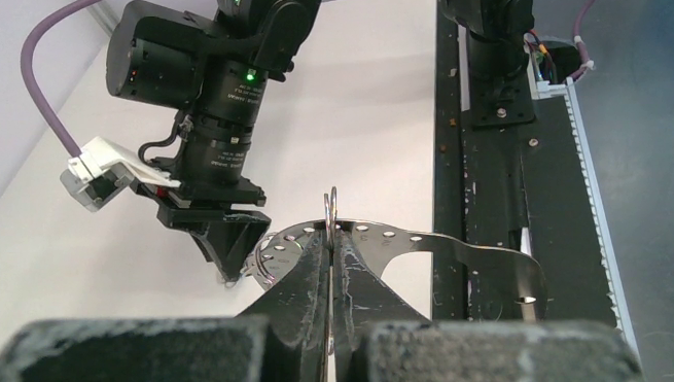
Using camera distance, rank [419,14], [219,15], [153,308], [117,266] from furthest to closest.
[419,14], [117,266], [153,308], [219,15]

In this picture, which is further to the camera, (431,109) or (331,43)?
(331,43)

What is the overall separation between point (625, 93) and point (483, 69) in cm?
15.8

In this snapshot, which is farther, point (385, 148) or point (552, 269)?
point (385, 148)

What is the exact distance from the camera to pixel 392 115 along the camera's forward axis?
580 millimetres

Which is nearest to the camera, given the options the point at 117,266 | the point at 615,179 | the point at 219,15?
the point at 219,15

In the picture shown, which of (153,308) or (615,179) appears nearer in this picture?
(615,179)

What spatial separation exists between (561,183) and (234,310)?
0.368m

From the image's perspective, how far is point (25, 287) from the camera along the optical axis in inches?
23.15

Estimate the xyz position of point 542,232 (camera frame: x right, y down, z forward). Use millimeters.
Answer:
(199, 40, 425)

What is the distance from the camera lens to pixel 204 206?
0.365 meters

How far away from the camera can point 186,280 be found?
520 mm

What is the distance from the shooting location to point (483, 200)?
0.466m

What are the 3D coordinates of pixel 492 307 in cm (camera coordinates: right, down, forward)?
(14.1, 10.6, 40.2)

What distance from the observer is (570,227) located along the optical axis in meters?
0.421

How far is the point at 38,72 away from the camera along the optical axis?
2.638ft

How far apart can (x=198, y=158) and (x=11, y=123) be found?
0.602 metres

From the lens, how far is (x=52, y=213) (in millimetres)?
661

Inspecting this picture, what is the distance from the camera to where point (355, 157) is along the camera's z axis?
0.557m

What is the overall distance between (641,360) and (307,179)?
37.9 cm

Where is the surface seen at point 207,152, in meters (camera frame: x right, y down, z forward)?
(-0.106, -0.031, 0.361)

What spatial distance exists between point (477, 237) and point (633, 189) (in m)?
0.155

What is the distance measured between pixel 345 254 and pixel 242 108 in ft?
0.869
